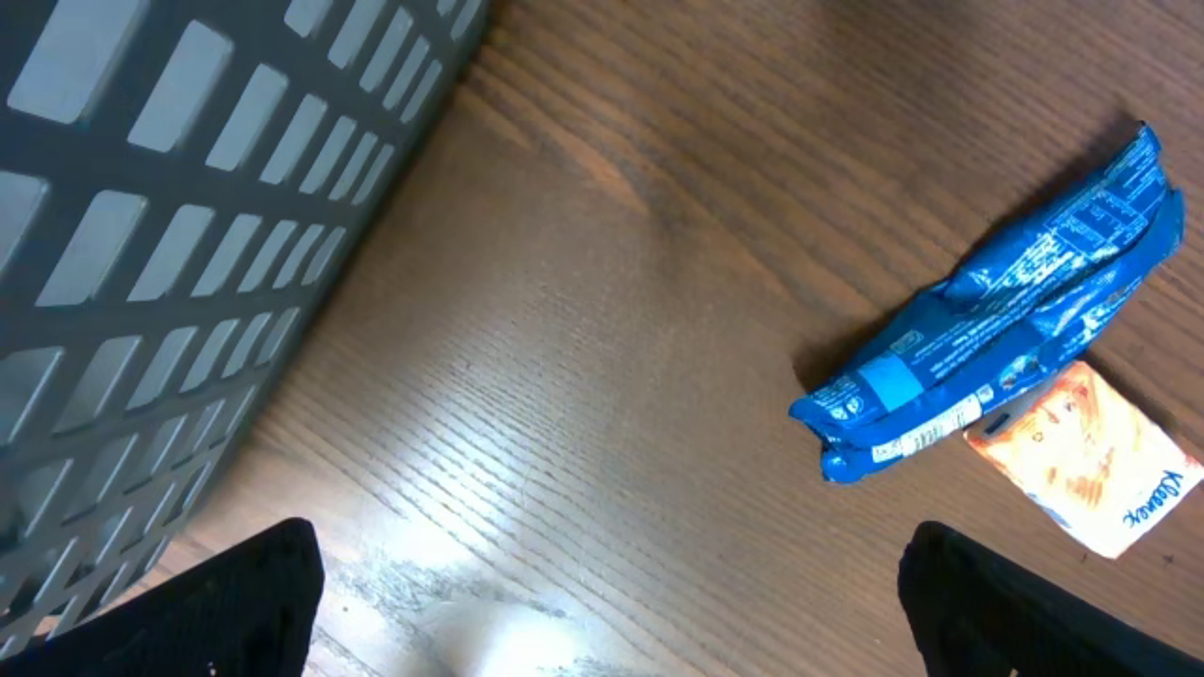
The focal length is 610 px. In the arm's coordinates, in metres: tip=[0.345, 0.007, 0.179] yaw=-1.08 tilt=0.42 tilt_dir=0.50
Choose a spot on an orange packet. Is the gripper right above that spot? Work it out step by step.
Orange packet: pixel (1073, 442)
Going straight down, the gripper lands at: (605, 396)
Offset right in the picture ≈ 0.192 m
Offset up in the picture ≈ -0.013 m
Picture right, in the arm's axes = (cos(yaw), sin(yaw)) = (cos(-1.08), sin(-1.08)) = (0.471, -0.882)
Picture up, in the arm's axes = (-sin(yaw), cos(yaw)) = (0.882, 0.471)
Move = offset right × picture right + offset up × picture up = 0.192 × (0.471, -0.882) + (-0.013) × (0.882, 0.471) = (0.079, -0.175) m
Target = tip + move = (0.345, 0.007) + (0.079, -0.175) = (0.424, -0.168) m
Length of the move = √(0.079² + (-0.175)²) = 0.192 m
Lined up (within 0.02 m)? 0.192 ≥ 0.02, so no
